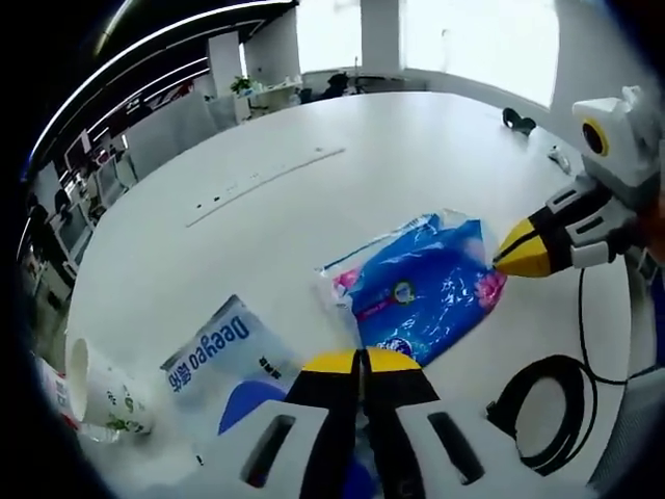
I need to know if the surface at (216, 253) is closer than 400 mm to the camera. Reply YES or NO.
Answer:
YES
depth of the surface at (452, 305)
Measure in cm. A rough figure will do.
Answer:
15
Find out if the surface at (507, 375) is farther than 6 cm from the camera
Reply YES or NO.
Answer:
YES
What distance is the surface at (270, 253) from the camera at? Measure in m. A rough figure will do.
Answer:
0.21
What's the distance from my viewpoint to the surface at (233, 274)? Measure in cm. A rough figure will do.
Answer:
19
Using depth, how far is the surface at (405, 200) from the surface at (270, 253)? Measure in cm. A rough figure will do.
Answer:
16
